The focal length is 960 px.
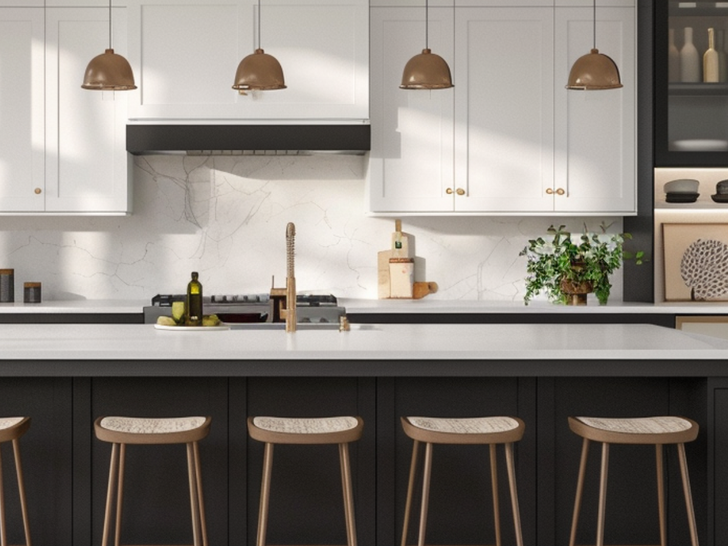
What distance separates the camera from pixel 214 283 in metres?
5.45

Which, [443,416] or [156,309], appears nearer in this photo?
[443,416]

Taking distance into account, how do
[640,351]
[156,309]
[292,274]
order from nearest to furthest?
[640,351]
[292,274]
[156,309]

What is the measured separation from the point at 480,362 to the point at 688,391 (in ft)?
2.72

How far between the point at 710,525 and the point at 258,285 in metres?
2.97

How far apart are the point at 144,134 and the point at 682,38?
282cm

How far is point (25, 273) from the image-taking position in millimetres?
5382

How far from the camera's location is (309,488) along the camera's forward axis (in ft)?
10.8

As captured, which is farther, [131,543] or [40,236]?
[40,236]

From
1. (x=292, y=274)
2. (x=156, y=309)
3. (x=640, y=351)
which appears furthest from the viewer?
(x=156, y=309)

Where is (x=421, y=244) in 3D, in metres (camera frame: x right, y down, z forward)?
(0.33, -0.17, 5.52)

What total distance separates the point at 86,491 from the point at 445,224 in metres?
2.86

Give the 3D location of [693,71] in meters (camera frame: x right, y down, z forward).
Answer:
(1.70, -1.04, 5.02)

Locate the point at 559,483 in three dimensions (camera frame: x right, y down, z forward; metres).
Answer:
(0.67, 0.73, 3.35)

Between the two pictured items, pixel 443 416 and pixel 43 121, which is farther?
pixel 43 121

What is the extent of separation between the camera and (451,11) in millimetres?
5076

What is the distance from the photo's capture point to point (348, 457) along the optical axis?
3.09m

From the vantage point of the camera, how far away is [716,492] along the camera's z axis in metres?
3.19

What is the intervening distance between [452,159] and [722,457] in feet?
7.76

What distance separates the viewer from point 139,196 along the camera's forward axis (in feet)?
17.8

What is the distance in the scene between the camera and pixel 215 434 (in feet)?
10.8

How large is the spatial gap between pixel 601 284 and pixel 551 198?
1.71 feet

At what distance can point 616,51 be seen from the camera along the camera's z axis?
202 inches
